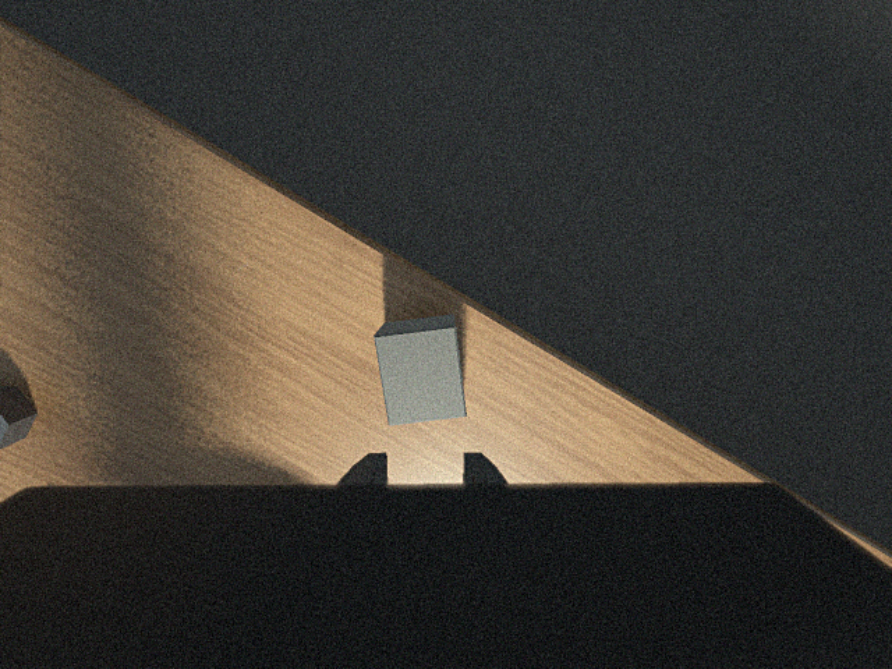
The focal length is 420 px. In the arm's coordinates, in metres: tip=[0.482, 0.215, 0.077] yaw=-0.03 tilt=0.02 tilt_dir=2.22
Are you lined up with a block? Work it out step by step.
Block: pixel (420, 370)
Going straight down, the gripper lands at: (436, 359)
Offset right in the picture ≈ -0.008 m
Offset up in the picture ≈ -0.005 m
Picture right, in the arm's axes = (cos(yaw), sin(yaw)) = (cos(-0.03), sin(-0.03)) = (1.000, -0.030)
Picture up, in the arm's axes = (-sin(yaw), cos(yaw)) = (0.030, 1.000)
Move = offset right × picture right + offset up × picture up = -0.008 × (1.000, -0.030) + (-0.005) × (0.030, 1.000) = (-0.008, -0.005) m
Target = tip + move = (0.482, 0.215) + (-0.008, -0.005) = (0.474, 0.210) m
Length of the move = √((-0.008)² + (-0.005)²) = 0.009 m
Lined up (within 0.02 m)? 0.009 < 0.02, so yes
